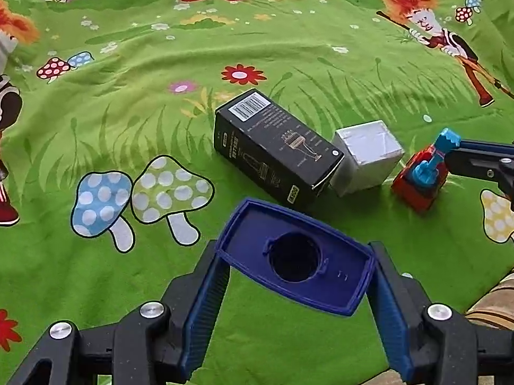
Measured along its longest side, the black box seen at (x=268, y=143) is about 9 centimeters.
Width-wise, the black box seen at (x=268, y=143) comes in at 5 centimeters.
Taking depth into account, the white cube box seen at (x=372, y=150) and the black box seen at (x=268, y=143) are 7 centimeters apart.
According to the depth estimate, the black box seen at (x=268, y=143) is 21 centimeters from the camera.
